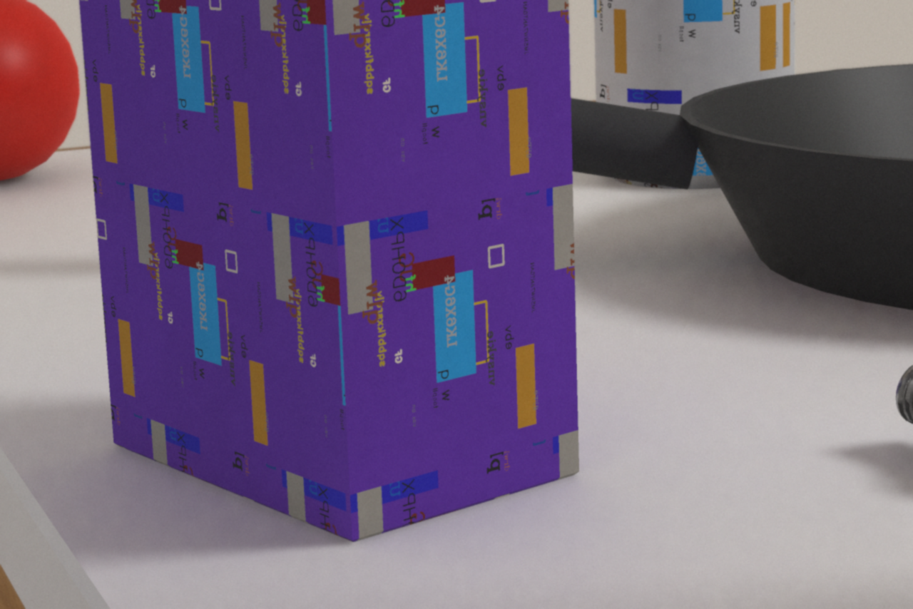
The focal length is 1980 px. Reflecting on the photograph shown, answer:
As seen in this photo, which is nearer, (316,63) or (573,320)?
(316,63)

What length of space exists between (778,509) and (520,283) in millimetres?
66

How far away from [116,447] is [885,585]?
0.18m

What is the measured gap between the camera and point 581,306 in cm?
55.2

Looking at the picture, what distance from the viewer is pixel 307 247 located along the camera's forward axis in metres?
0.36

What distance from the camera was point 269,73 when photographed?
36.5 centimetres

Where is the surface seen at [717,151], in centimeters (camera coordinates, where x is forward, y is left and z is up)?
(56.6, -7.5, 4.4)

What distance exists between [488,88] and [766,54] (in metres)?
0.37

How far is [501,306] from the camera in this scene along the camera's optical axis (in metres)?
0.39

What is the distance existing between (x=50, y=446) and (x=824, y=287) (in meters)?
0.23

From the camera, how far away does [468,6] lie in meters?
0.37

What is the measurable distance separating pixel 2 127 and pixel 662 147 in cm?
29.7

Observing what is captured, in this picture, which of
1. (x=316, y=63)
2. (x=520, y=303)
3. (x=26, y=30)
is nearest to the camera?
(x=316, y=63)

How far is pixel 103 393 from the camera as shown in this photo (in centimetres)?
48.0

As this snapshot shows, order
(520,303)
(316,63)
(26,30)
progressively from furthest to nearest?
(26,30)
(520,303)
(316,63)

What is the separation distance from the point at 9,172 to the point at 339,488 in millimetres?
454

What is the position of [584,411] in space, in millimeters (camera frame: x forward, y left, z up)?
(450, -29, -24)

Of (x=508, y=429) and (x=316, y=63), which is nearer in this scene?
(x=316, y=63)

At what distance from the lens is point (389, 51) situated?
0.36 metres

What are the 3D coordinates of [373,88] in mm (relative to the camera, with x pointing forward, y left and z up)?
(357, 15, 39)

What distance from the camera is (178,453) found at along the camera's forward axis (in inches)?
16.35

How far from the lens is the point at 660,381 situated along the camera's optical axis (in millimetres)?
474
